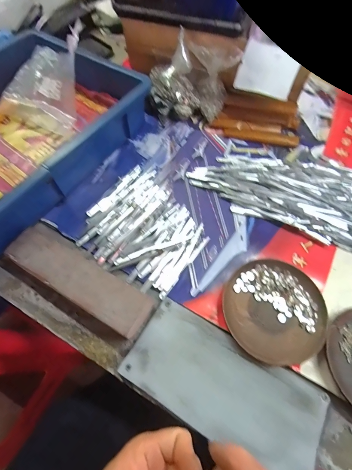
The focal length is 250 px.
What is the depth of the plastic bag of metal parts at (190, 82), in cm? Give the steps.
Endpoints: (193, 43), (163, 120)
True span ≈ 13.9 cm
Apparent span = sqrt((193 - 163)^2 + (120 - 43)^2) = 83 px
Distance from the camera = focal length * true span / apparent span = 250 * 13.9 / 83 = 41.9 cm
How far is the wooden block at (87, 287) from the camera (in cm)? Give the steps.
Endpoints: (13, 241), (144, 323)
True span ≈ 18.6 cm
Apparent span = sqrt((144 - 13)^2 + (323 - 241)^2) = 155 px
Distance from the camera = focal length * true span / apparent span = 250 * 18.6 / 155 = 30.0 cm
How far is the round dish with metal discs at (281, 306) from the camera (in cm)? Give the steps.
Endpoints: (274, 259), (274, 366)
True span ≈ 12.5 cm
Apparent span = 366 - 259 = 107 px
Distance from the camera = focal length * true span / apparent span = 250 * 12.5 / 107 = 29.2 cm
